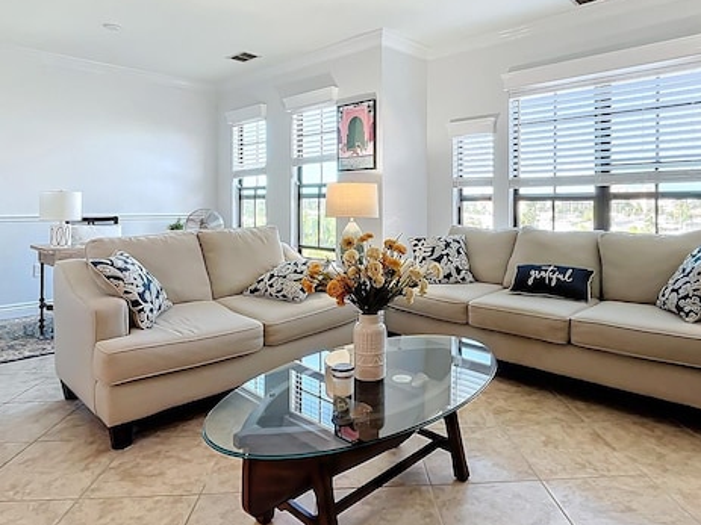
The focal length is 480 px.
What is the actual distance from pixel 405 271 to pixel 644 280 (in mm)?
1975

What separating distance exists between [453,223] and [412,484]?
10.5 feet

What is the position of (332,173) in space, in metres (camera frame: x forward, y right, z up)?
(5.33, -0.19, 0.99)

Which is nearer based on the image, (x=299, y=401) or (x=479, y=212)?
(x=299, y=401)

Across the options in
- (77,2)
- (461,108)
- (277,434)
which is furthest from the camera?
(461,108)

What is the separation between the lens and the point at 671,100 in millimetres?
3457

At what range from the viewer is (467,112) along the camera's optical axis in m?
4.62

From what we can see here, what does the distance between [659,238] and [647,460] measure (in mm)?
1605

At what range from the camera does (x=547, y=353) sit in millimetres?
2923

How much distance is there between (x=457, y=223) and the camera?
4878 millimetres

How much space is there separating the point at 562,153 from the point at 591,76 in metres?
0.64

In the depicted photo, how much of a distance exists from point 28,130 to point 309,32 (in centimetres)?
316

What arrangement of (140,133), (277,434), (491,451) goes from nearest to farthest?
(277,434)
(491,451)
(140,133)

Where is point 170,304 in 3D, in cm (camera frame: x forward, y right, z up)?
(305, -110, -26)

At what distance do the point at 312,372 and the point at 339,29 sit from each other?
3522 mm

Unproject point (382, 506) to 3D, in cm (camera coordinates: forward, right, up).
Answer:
(191, 13, -94)

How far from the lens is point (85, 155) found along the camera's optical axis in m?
5.62

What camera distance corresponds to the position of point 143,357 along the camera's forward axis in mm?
2377

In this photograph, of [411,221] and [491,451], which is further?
[411,221]

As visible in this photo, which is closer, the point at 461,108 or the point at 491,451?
the point at 491,451

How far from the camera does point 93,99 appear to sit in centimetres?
562

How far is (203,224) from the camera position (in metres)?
5.91

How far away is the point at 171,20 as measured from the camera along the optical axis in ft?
14.1
